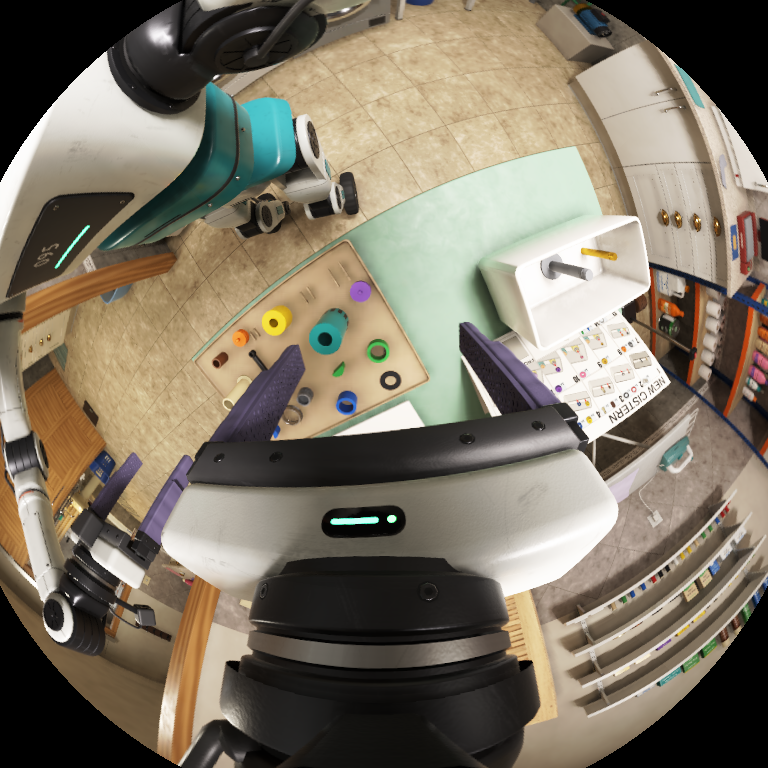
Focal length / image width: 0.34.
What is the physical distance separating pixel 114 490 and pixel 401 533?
0.425 m

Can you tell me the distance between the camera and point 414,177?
3.244ft

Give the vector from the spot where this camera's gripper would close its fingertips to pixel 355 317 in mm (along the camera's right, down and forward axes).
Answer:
(-56, -108, 324)

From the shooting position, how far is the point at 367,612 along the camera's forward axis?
0.029 meters

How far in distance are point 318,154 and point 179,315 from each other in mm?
1462

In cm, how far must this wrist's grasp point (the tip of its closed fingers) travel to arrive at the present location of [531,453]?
15.8

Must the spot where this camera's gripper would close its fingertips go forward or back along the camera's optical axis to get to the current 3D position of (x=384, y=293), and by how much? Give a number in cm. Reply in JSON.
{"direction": "forward", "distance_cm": 30.5}

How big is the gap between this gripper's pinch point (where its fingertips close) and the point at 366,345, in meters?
0.362

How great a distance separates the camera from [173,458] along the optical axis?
1.955 metres

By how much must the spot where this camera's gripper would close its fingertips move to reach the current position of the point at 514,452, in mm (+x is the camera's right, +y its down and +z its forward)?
(39, 49, -142)

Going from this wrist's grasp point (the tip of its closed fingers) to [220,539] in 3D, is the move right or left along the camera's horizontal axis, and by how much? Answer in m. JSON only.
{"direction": "left", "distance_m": 0.037}

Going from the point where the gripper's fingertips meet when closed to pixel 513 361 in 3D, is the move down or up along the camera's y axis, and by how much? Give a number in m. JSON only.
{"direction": "down", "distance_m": 0.018}

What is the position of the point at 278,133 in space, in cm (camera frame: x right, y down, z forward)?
(-19.3, -45.8, 29.2)

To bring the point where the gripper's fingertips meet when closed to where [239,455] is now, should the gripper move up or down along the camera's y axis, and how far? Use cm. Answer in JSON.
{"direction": "down", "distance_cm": 5.5}

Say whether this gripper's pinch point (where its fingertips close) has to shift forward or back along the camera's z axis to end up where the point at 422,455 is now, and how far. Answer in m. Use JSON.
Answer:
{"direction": "back", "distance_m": 0.137}

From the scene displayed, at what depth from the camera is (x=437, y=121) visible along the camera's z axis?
0.814 m

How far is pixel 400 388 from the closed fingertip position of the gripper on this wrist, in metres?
0.415

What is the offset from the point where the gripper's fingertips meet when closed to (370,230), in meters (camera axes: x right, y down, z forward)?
(-0.022, -0.267, 0.240)

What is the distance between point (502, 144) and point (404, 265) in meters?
1.227

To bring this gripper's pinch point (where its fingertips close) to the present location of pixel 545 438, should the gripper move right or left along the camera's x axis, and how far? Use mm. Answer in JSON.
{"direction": "right", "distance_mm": 51}
